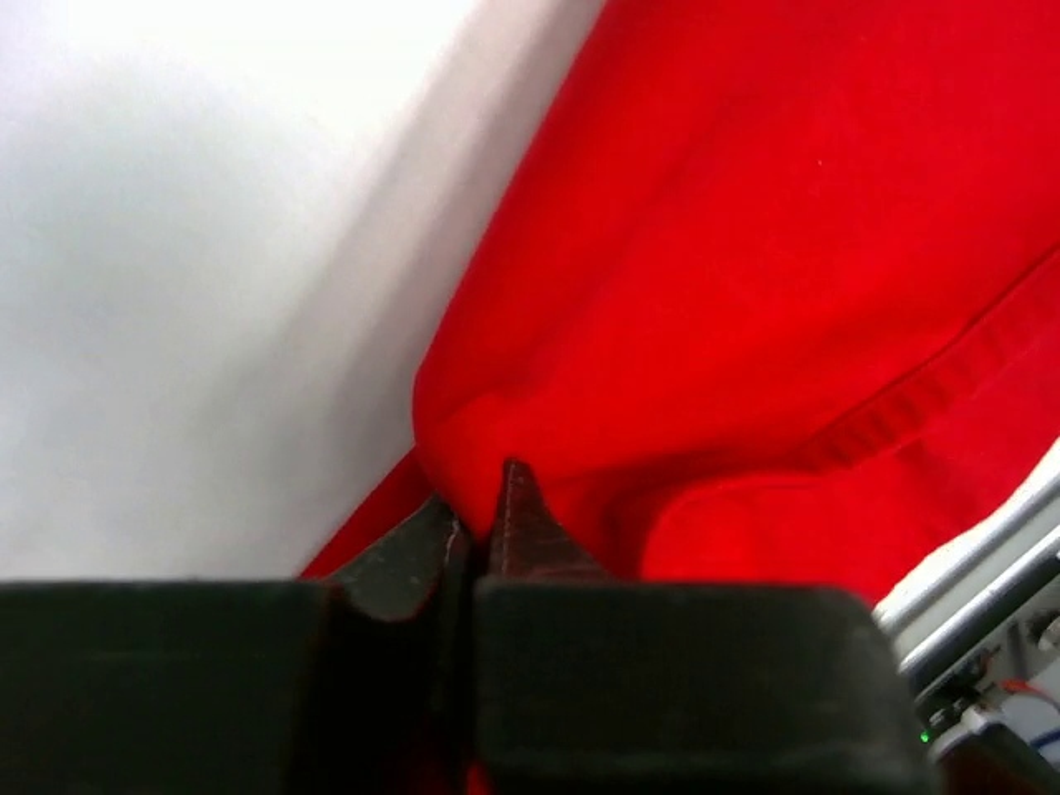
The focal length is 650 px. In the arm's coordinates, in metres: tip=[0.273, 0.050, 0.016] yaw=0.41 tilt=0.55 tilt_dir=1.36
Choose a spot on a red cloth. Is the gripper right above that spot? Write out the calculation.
Red cloth: pixel (752, 315)
Where the gripper would land: (489, 468)
Offset right in the image ≈ 0.067 m
Offset up in the image ≈ 0.031 m
Image right, in the arm's axes = (cos(yaw), sin(yaw)) = (cos(0.41), sin(0.41)) = (0.917, 0.399)
Image up, in the arm's axes = (-sin(yaw), cos(yaw)) = (-0.399, 0.917)
Move = offset right × image right + offset up × image up = 0.067 × (0.917, 0.399) + 0.031 × (-0.399, 0.917) = (0.049, 0.055) m
Goal = tip + move = (0.273, 0.050) + (0.049, 0.055) = (0.322, 0.105) m
Length of the move = √(0.049² + 0.055²) = 0.074 m
Lined up (within 0.02 m)? 0.074 ≥ 0.02, so no
